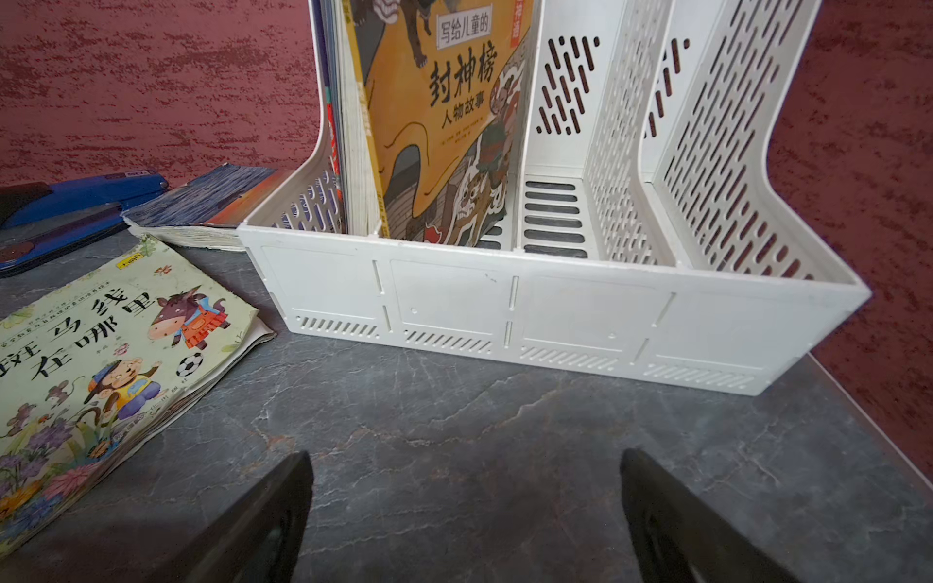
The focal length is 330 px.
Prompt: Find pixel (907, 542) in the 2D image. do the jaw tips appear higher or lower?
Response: higher

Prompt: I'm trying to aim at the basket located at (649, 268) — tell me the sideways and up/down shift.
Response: 0.087 m to the right, 0.023 m up

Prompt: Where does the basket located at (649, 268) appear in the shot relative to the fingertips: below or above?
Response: above

